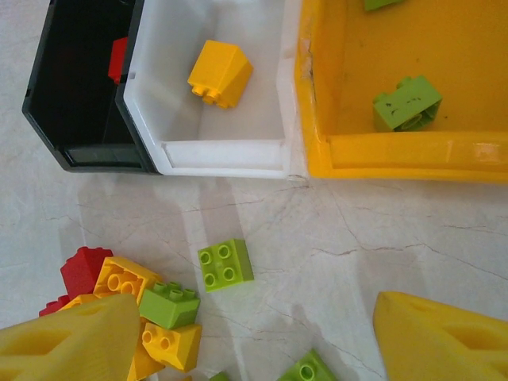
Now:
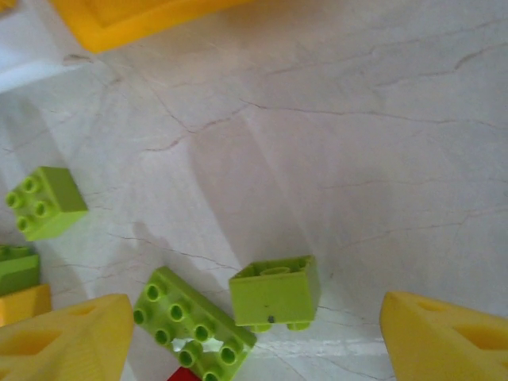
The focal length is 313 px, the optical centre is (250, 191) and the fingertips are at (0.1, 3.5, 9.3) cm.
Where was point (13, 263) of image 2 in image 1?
[187, 304]
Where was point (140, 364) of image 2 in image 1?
out of view
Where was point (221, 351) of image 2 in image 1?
out of view
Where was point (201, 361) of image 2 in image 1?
out of view
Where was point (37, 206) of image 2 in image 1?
[226, 270]
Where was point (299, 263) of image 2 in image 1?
out of view
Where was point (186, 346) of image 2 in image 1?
out of view
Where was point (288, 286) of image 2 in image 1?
out of view
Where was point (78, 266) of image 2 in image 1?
[233, 321]
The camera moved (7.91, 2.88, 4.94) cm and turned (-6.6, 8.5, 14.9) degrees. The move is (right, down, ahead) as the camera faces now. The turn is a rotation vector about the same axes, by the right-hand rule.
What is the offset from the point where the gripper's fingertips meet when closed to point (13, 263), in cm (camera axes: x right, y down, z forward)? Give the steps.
Same point in image 1: (187, 304)
Lens distortion: small
Corrected for the turn = (187, 304) rotated by (6.6, -8.5, -14.9) degrees = (168, 286)
Shift in x = 168 - 13 = 155 px
Pixels from centre = 168 - 250 = -82 px
Depth = (focal length * move right - pixels from centre * move ahead) / shift = (313 * 7.91 - (-82) * 4.94) / 155 = (2475.83 - (-405.08)) / 155 = 2880.91 / 155 = 18.6 cm
Right of the camera ~ -14.3 cm
Down from the camera ~ 4.3 cm
From the fingertips = (right, down, depth) - fingertips = (-14.3, 4.3, 18.6) - (0.1, 3.5, 9.3) = (-14.4, 0.8, 9.3) cm
Between the fingers? no
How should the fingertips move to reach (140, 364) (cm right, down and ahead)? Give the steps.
Same point in image 1: out of view, so can't triangulate
Depth ~ 17.5 cm
Right of the camera = (x - centre x) * depth / focal length = (140 - 250) * 17.5 / 313 = -6.2 cm
Down from the camera = (y - centre y) * depth / focal length = (364 - 191) * 17.5 / 313 = 9.7 cm
From the fingertips = (right, down, depth) - fingertips = (-6.2, 9.7, 17.5) - (0.1, 3.5, 9.3) = (-6.3, 6.2, 8.2) cm
Between the fingers? no
